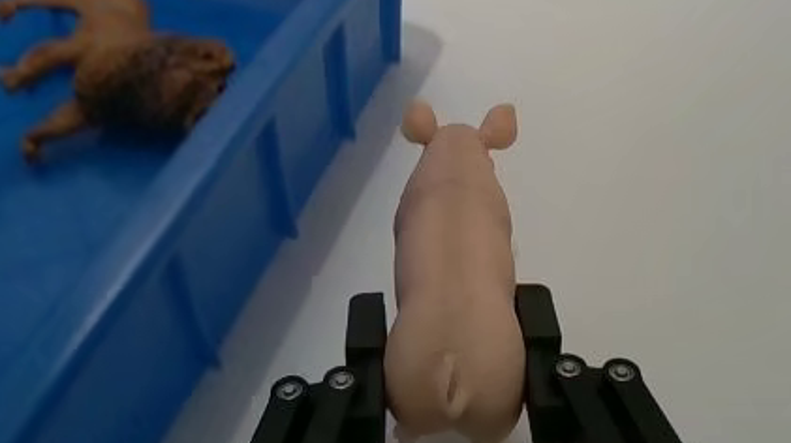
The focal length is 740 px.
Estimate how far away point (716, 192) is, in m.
0.259
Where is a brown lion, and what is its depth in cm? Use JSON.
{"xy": [115, 70], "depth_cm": 24.5}
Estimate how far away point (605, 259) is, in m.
0.236
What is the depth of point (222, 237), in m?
0.186
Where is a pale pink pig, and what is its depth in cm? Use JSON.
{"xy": [451, 259], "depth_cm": 16.0}
